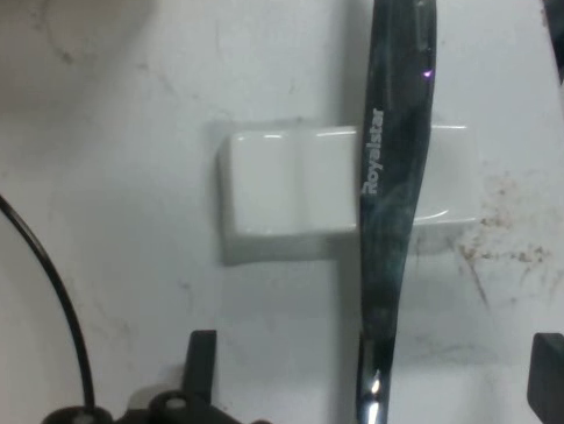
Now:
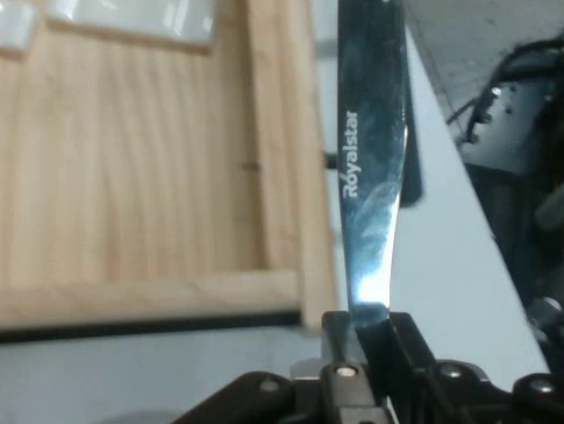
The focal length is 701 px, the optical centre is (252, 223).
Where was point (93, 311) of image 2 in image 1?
out of view
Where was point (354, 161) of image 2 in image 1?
moved
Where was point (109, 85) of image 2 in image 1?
out of view
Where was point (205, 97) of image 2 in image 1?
out of view
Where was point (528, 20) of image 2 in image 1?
out of view
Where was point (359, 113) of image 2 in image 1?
moved
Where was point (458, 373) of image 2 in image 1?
on the gripper
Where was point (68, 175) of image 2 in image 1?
out of view
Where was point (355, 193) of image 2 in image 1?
moved
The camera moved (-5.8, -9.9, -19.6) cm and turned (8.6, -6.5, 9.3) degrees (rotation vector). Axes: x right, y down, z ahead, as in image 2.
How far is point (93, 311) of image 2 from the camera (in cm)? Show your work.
Match in image 1: out of view, so can't triangulate
Estimated depth ≈ 33.3 cm
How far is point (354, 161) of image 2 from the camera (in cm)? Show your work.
Match in image 1: it moved, so can't triangulate
Estimated depth ≈ 17.8 cm
